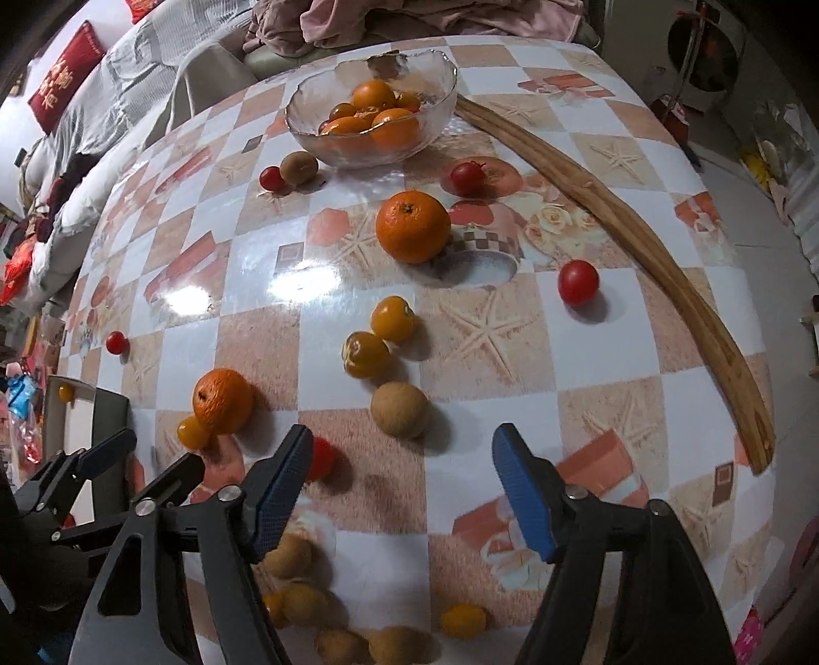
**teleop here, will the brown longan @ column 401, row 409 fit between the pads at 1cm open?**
no

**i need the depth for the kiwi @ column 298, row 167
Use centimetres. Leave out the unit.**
18.5

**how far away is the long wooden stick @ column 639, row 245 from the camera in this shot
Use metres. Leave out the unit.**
0.133

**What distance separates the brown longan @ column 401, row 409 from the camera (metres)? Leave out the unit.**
0.127

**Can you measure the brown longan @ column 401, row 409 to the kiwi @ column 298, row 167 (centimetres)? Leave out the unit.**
17.8

